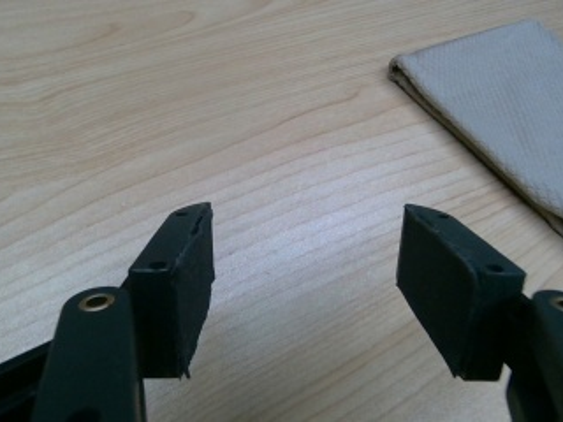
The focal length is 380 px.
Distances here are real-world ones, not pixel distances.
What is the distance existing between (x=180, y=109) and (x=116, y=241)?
0.070m

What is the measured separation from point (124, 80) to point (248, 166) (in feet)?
0.252

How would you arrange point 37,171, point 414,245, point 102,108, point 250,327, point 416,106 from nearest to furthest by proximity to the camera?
point 414,245
point 250,327
point 37,171
point 102,108
point 416,106

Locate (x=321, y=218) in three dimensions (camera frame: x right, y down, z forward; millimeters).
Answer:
(15, 3, 146)

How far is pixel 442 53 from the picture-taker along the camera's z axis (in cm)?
21.1

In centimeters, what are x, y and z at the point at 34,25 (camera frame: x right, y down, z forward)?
(-12.7, -9.5, 19.1)

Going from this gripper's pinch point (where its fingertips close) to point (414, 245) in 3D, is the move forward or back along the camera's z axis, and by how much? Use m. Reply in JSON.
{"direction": "back", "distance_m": 0.024}

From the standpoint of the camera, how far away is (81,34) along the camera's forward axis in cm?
19.1

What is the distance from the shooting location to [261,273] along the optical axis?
130 millimetres

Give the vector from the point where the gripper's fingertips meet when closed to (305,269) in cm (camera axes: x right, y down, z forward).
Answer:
(0.2, 1.3, 1.9)

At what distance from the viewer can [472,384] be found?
0.387 ft

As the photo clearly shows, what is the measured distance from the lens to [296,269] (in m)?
0.132

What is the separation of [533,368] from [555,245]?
112 mm

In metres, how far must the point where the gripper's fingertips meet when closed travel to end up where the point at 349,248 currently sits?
0.033

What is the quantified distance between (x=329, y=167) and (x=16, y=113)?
0.133 meters

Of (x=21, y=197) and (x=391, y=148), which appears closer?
(x=21, y=197)

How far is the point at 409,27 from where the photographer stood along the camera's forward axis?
0.766 feet

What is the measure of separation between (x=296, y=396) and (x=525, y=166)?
142mm

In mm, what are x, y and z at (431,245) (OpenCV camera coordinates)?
(32, 7, 83)

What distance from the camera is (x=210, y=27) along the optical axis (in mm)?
208

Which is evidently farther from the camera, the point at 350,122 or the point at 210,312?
the point at 350,122

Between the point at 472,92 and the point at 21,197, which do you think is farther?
the point at 472,92

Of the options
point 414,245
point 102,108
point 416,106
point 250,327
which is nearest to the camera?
point 414,245

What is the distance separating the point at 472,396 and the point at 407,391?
2.0cm

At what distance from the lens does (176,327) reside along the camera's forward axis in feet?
0.219

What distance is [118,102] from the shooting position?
0.547 feet

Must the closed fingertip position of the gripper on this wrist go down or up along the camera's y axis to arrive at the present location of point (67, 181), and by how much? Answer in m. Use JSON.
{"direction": "up", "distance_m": 0.018}
